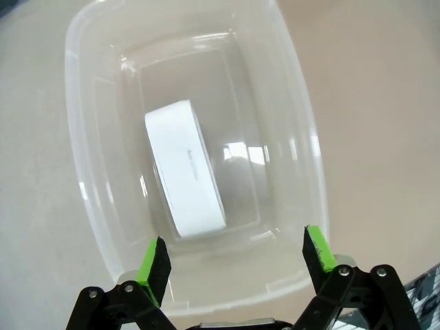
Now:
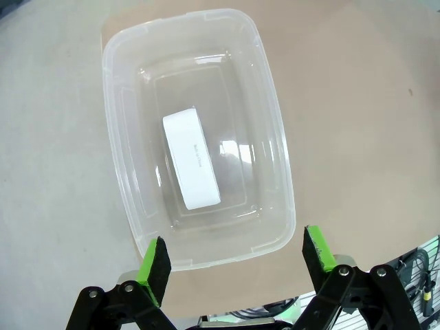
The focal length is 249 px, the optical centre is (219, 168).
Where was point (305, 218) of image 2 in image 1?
[333, 239]
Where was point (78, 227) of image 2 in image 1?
[54, 250]
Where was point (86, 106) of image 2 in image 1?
[61, 105]
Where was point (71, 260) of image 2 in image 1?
[50, 287]
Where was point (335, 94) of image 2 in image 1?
[364, 83]
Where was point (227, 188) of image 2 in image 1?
[234, 203]
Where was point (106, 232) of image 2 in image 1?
[86, 257]
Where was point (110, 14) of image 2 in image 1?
out of view
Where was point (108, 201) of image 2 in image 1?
[87, 221]
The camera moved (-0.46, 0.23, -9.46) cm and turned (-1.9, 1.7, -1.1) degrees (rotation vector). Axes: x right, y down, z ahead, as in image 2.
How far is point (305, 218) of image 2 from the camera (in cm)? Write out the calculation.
In image 1: (333, 239)
Lens distortion: too large to triangulate
Depth ≈ 41.7 cm
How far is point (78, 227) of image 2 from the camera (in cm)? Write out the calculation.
In image 1: (54, 250)
Lens distortion: too large to triangulate
Depth ≈ 40.3 cm
